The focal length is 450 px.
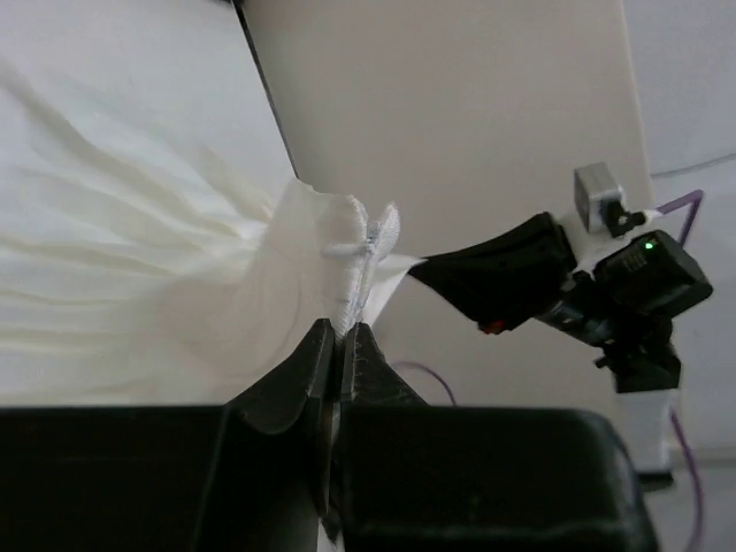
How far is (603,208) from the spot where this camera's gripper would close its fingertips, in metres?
0.274

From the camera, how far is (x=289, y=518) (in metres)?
0.068

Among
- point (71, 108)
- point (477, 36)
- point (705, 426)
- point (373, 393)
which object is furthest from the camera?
point (705, 426)

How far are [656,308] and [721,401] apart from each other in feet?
2.261

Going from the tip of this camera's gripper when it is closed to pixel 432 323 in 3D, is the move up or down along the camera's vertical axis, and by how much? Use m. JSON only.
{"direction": "down", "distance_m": 0.073}

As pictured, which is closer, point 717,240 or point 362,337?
point 362,337

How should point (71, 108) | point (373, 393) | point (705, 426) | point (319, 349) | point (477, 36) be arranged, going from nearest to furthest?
point (373, 393)
point (319, 349)
point (71, 108)
point (477, 36)
point (705, 426)

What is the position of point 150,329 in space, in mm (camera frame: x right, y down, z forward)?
(-195, 46, 420)

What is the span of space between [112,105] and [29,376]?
0.292 metres

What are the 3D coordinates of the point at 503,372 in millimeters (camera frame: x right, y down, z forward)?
(295, 188, 923)

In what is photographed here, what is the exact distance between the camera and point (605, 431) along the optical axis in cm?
3.4

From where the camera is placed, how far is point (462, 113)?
0.789 metres

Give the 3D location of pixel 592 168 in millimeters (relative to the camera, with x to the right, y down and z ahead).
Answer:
(184, -88, 352)

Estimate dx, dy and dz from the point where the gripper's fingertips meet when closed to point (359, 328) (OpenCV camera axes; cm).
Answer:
(0.5, -0.3, -1.6)

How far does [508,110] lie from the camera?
2.511ft

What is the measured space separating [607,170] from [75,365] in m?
0.451

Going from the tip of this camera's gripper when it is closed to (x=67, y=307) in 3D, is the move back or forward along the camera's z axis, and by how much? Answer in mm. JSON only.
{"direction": "forward", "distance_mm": 220}

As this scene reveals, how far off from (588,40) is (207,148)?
60.3 centimetres

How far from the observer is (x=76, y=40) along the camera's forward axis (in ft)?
1.466

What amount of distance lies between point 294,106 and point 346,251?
0.808 meters

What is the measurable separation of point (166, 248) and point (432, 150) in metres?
0.528

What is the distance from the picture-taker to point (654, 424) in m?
0.504

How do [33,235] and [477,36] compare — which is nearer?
[33,235]

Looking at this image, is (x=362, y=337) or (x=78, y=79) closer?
(x=362, y=337)

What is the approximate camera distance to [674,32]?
764 mm

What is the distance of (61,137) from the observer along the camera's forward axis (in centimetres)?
40.6

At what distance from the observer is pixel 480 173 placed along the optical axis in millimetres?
813
